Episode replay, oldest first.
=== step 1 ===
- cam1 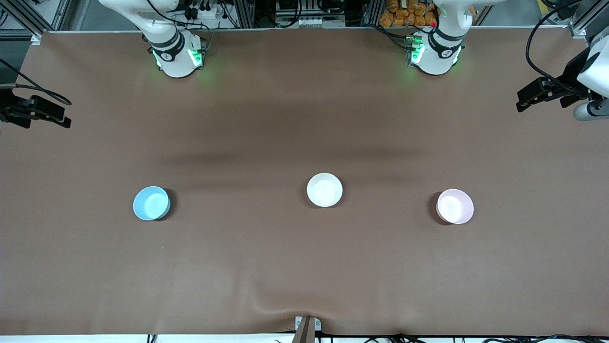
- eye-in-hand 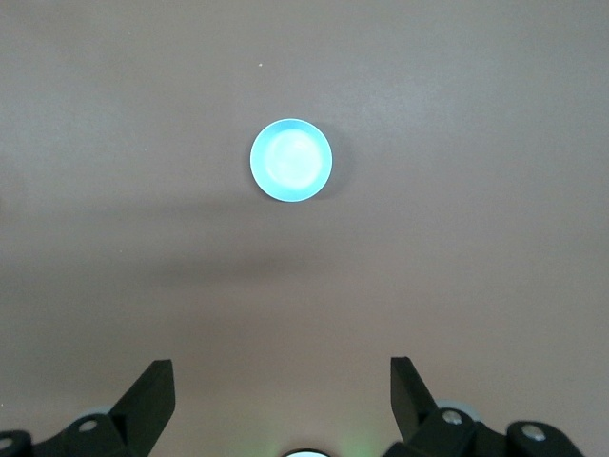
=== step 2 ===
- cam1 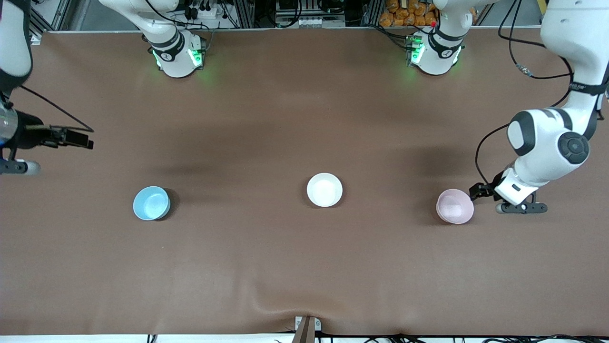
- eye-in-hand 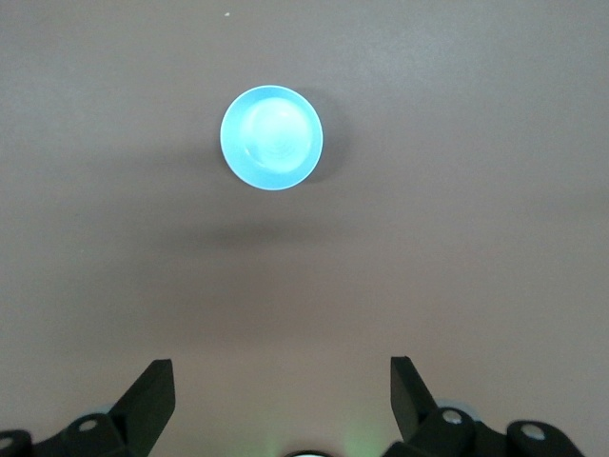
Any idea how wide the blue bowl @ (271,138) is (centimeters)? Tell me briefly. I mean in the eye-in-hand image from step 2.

Around 12.2 centimetres across.

